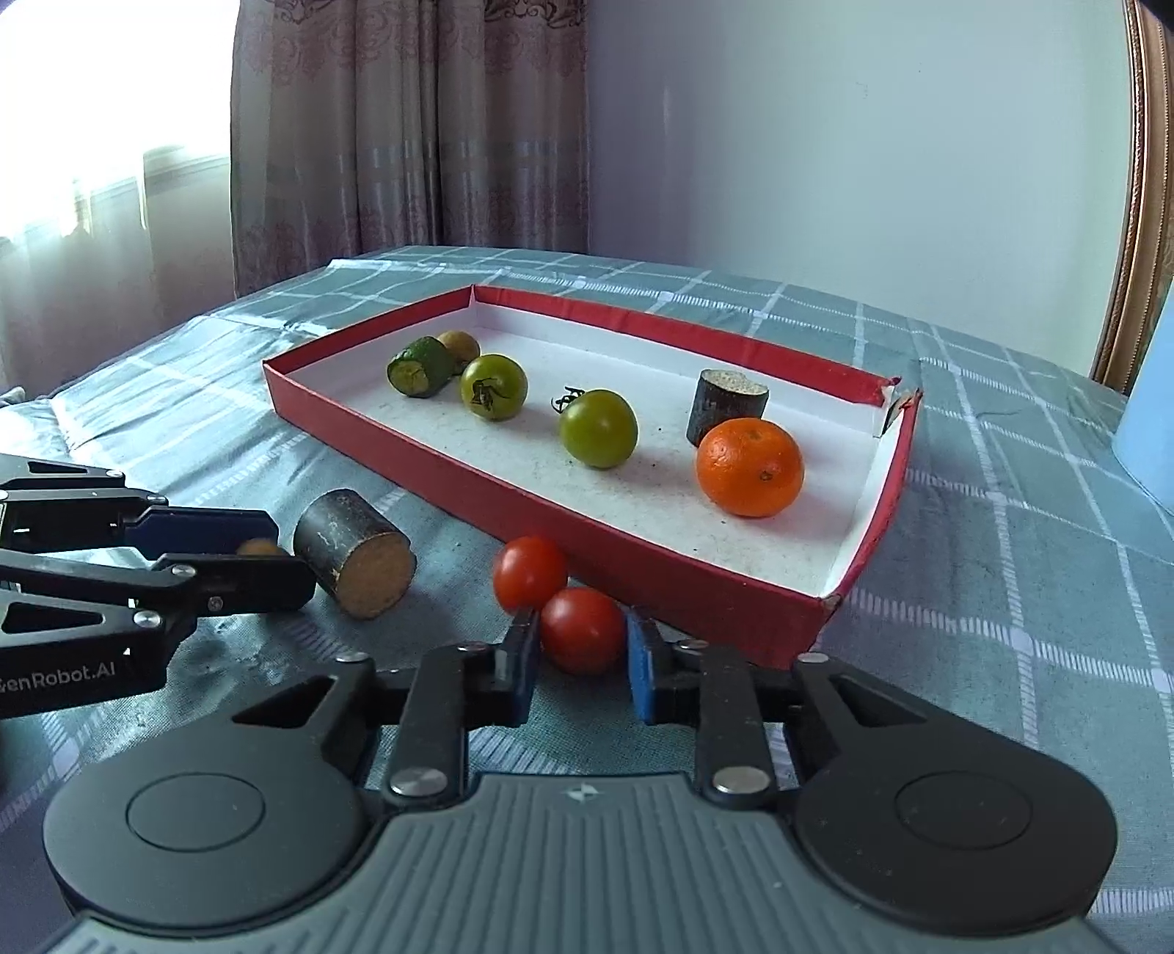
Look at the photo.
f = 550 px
Tallying items from right to left across the image, does the red tomato at <527, 568> get tallied before the orange at <748, 461>?
no
Which direction, as seen by the camera, would carry the red tomato at <527, 568> away from the orange at <748, 461> rather than toward it: left or right?
left
